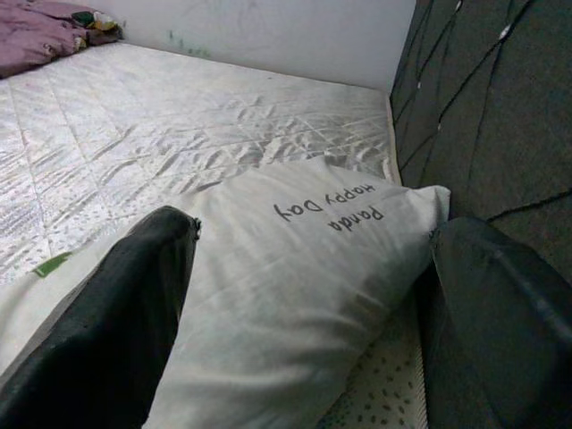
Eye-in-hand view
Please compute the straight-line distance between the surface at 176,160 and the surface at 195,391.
That's roughly 61.0 cm.
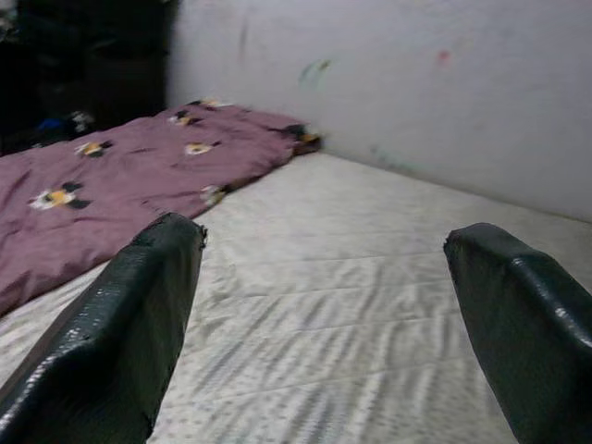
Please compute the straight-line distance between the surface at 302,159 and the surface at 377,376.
That's roughly 89.1 cm.
